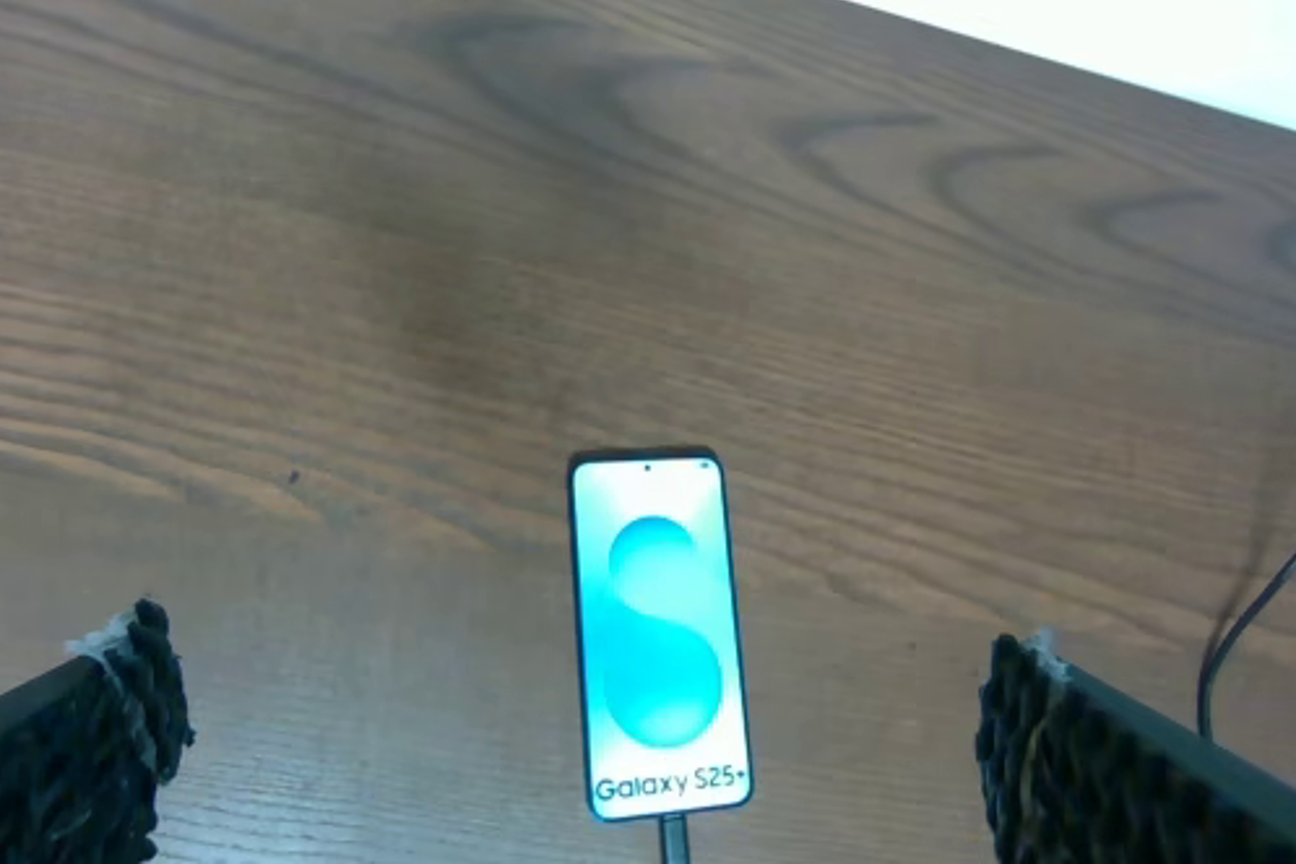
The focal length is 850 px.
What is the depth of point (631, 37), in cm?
46.7
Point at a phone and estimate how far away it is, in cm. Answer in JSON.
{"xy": [662, 664], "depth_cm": 38.0}
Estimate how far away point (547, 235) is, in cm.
42.7
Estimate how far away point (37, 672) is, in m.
0.335
